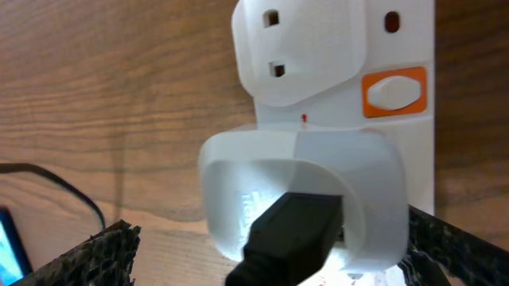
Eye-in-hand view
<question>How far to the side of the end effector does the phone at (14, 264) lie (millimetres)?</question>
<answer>About 277 millimetres to the left.</answer>
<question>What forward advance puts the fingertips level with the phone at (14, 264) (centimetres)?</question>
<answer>About 13.8 centimetres.</answer>
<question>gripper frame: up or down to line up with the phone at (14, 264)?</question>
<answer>Move down.</answer>
